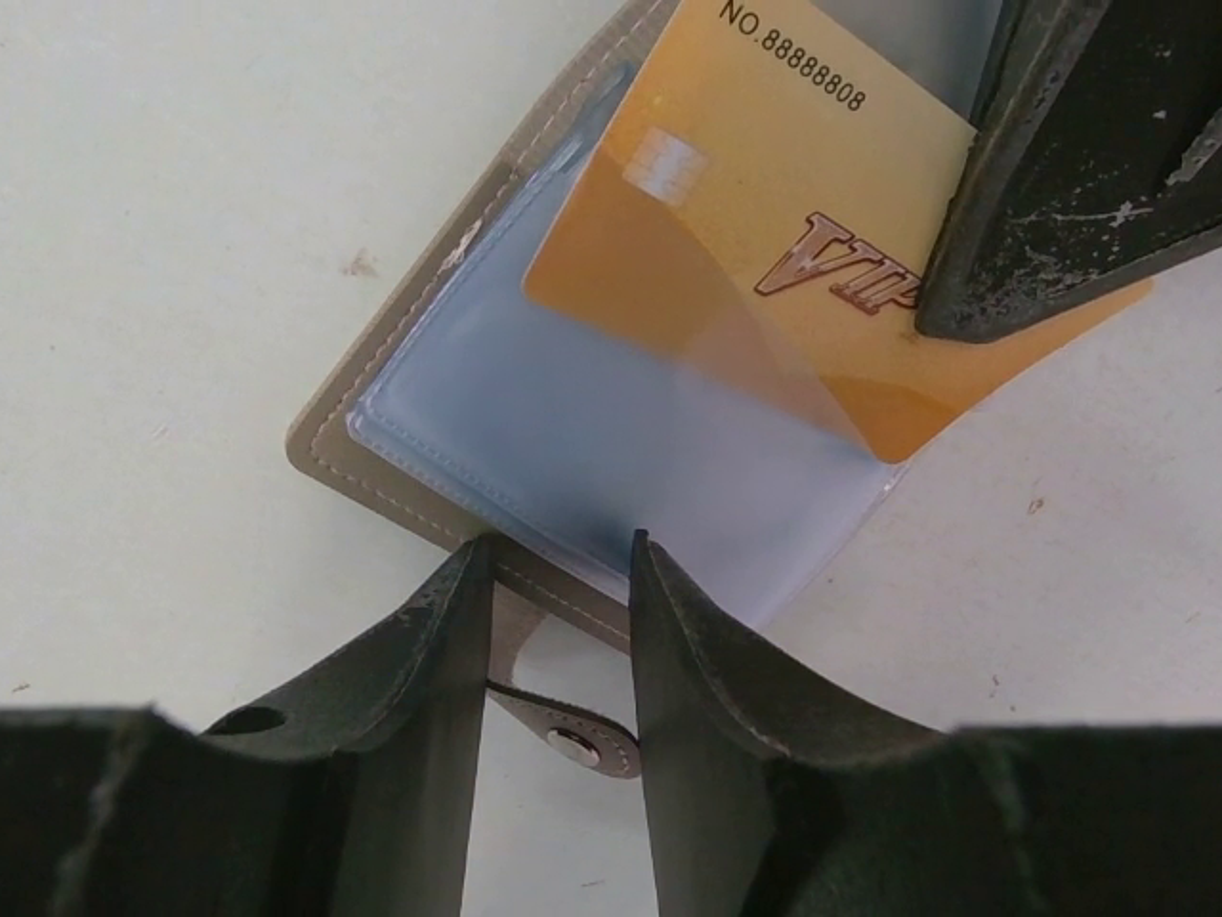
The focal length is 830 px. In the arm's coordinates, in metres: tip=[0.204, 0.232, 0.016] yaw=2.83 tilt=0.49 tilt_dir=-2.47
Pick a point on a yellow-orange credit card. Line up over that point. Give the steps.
Yellow-orange credit card: pixel (736, 249)
Spot straight below the gripper: (557, 551)
Error right in the image ≈ 0.024 m
Error up in the image ≈ 0.055 m
Image right, in the arm's axes = (cos(yaw), sin(yaw)) = (cos(2.83), sin(2.83)) = (-0.952, 0.307)
Image up, in the arm's axes = (-sin(yaw), cos(yaw)) = (-0.307, -0.952)
Move = error right × image right + error up × image up = 0.024 × (-0.952, 0.307) + 0.055 × (-0.307, -0.952) = (-0.040, -0.045) m
New position = tip + move = (0.204, 0.232) + (-0.040, -0.045) = (0.164, 0.187) m
Distance to move = √((-0.040)² + (-0.045)²) = 0.060 m
Lined up already (within 0.02 m)? 0.060 ≥ 0.02, so no
